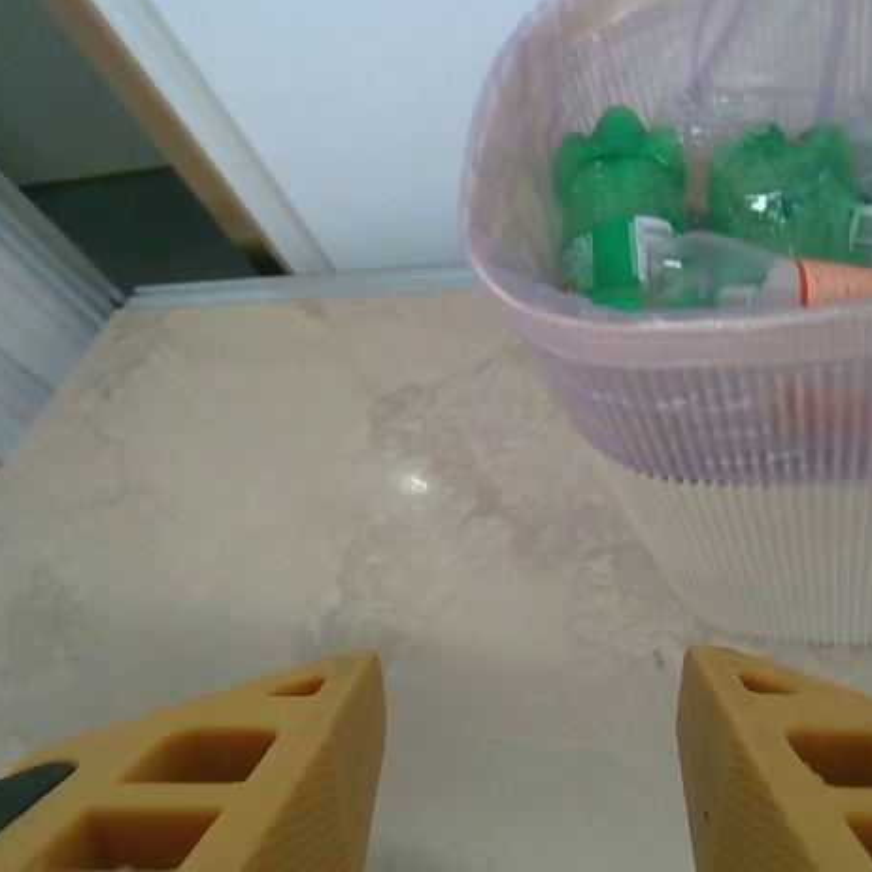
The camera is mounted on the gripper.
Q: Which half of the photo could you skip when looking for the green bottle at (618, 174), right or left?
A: Left
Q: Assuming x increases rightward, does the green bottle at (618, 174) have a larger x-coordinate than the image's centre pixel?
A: Yes
